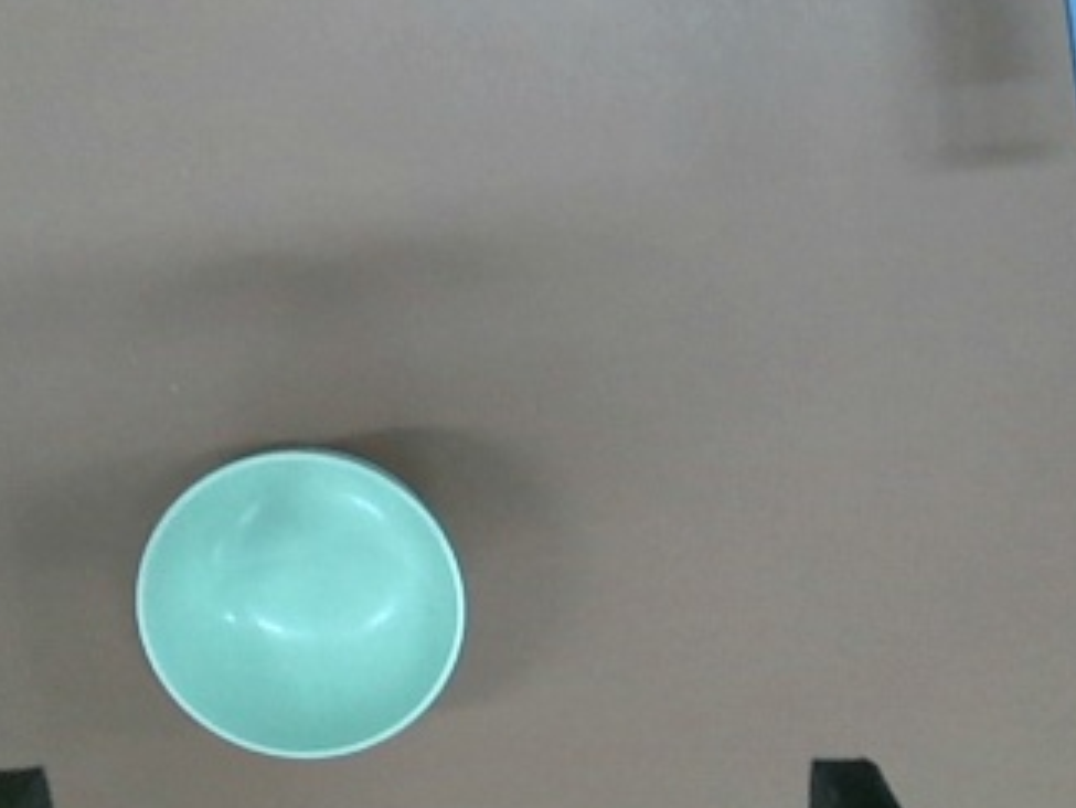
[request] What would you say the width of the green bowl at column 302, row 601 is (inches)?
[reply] roughly 5.4 in
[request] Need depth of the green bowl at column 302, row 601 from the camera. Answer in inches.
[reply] roughly 22.7 in
